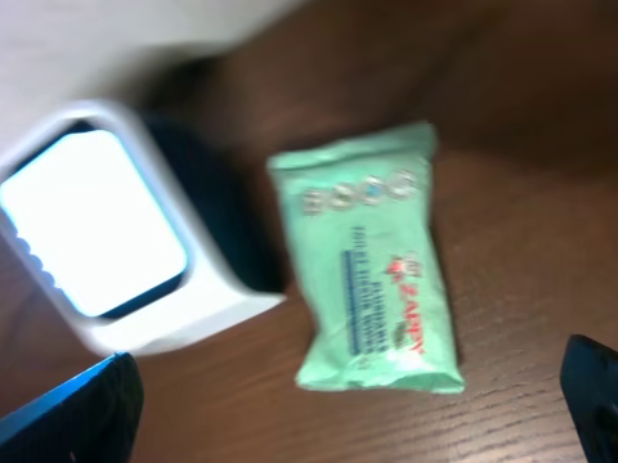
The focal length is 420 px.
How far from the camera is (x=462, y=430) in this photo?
0.20 meters

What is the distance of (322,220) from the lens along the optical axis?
9.14 inches

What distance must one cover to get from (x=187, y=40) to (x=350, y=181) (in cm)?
12.2

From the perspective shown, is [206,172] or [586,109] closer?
[586,109]

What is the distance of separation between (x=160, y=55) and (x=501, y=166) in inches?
7.73

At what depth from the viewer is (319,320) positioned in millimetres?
231

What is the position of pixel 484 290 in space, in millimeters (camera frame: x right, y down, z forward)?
(87, 29, 201)

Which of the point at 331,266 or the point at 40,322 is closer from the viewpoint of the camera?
the point at 331,266

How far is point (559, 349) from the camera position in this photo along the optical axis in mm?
187

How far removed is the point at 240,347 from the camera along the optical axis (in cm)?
26.0

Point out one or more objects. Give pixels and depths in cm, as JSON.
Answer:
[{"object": "white scanner", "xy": [102, 232], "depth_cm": 20.0}, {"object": "green packet", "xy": [371, 275], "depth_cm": 21.8}]

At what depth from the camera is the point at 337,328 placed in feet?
0.73

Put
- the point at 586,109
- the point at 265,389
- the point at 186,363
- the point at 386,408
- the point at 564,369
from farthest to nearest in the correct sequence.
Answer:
the point at 186,363 → the point at 265,389 → the point at 386,408 → the point at 586,109 → the point at 564,369

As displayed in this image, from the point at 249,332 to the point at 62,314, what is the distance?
0.534ft

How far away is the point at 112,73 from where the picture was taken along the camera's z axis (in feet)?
0.80

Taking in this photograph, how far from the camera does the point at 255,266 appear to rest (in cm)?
22.1

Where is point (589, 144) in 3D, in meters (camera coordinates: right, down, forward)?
(0.129, -0.040, 0.182)

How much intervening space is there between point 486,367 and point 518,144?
11.1cm
